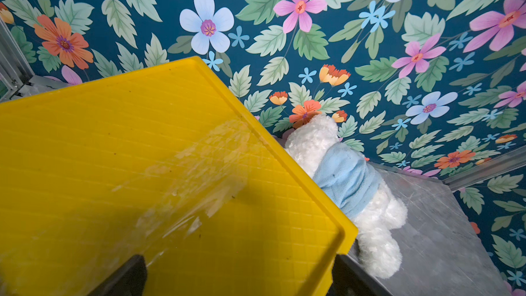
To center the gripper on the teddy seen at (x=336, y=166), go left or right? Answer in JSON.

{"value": "right"}

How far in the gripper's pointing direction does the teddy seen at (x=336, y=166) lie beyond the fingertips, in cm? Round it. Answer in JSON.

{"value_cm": 25}

